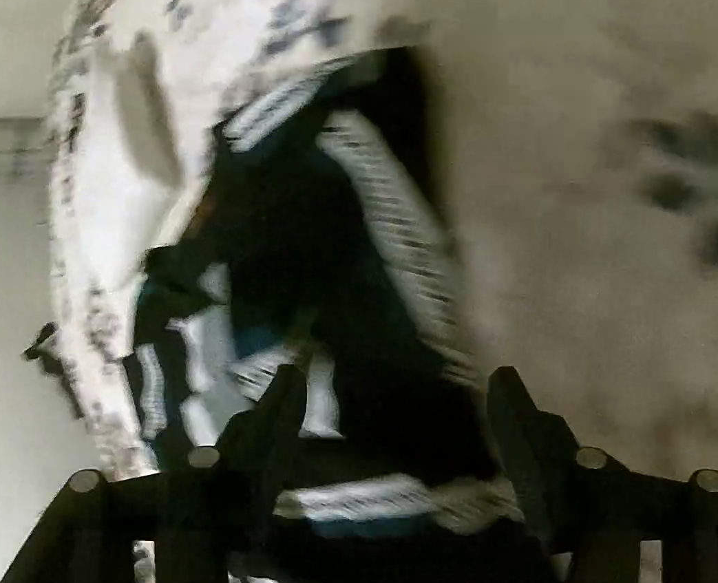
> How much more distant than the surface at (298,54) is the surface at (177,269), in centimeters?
14.2 centimeters
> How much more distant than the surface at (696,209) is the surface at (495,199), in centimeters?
6.6 centimeters
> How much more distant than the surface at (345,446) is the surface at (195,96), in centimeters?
11.8 centimeters
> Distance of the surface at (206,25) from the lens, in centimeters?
34.8 centimeters
